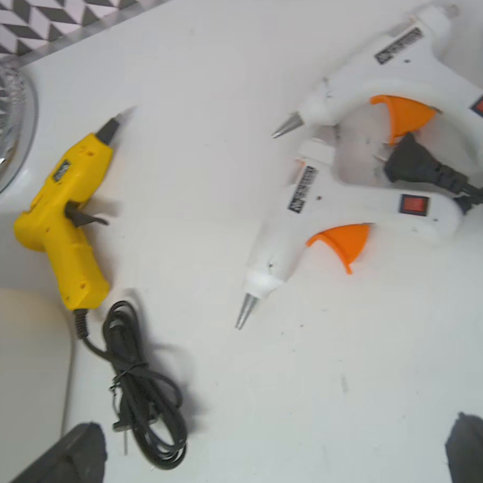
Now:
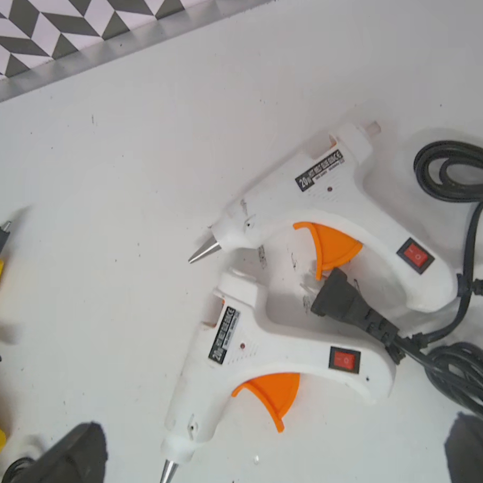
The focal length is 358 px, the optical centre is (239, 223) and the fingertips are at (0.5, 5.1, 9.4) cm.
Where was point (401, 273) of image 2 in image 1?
[473, 126]
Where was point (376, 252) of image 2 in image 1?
[449, 113]
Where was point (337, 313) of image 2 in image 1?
[408, 169]
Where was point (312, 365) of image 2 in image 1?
[383, 211]
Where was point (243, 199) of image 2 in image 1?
[324, 77]
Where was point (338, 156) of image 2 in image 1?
[417, 33]
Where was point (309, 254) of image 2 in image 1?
[383, 128]
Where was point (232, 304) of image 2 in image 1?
[311, 164]
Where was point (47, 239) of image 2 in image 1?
[149, 133]
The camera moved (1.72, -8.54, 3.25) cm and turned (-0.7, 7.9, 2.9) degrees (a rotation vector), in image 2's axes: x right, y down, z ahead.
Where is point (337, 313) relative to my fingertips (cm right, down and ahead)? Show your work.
Same point in image 1: (408, 169)
Lens distortion: small
Without the rotation = (408, 169) rotated by (0.7, -7.9, -2.9) degrees = (348, 161)
Parallax in y = 161 − 313 = -152 px
Pixels from centre = 161 − 223 = -62 px
Depth = (focal length × move down − pixels from centre × move ahead) / parallax = (358 × (-8.54) − (-62) × 3.25) / (-152) = (-3057.32 − (-201.5)) / (-152) = -2855.82 / (-152) = 18.8 cm
Right of the camera ≈ 5.1 cm
Down from the camera ≈ 4.4 cm
From the fingertips = (right, down, depth) − fingertips = (5.1, 4.4, 18.8) − (0.5, 5.1, 9.4) = (4.6, -0.7, 9.4) cm
Would closing now pinch that exact spot? no
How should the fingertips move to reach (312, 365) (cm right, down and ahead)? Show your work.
Same point in image 1: (383, 211)
Lens distortion: small
Without the rotation = (383, 211) rotated by (0.7, -7.9, -2.9) degrees = (328, 201)
Parallax in y = 201 − 365 = -164 px
Pixels from centre = 201 − 223 = -22 px
Depth = (focal length × move down − pixels from centre × move ahead) / parallax = (358 × (-8.54) − (-22) × 3.25) / (-164) = (-3057.32 − (-71.5)) / (-164) = -2985.82 / (-164) = 18.2 cm
Right of the camera ≈ 3.7 cm
Down from the camera ≈ 6.7 cm
From the fingertips = (right, down, depth) − fingertips = (3.7, 6.7, 18.2) − (0.5, 5.1, 9.4) = (3.2, 1.6, 8.8) cm
Would closing now pinch that exact spot? no
